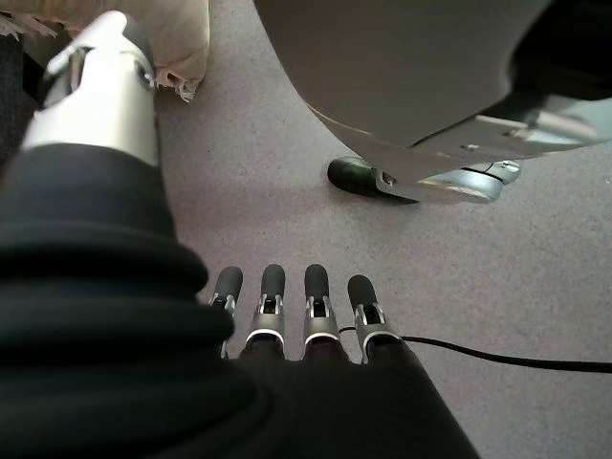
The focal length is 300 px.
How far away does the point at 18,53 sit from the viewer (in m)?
0.483

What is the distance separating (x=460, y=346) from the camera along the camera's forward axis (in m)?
0.548

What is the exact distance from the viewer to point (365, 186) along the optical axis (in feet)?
1.836

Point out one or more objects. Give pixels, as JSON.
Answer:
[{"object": "cushion", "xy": [183, 39]}]

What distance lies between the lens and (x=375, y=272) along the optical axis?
0.564 meters

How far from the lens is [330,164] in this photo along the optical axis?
22.65 inches
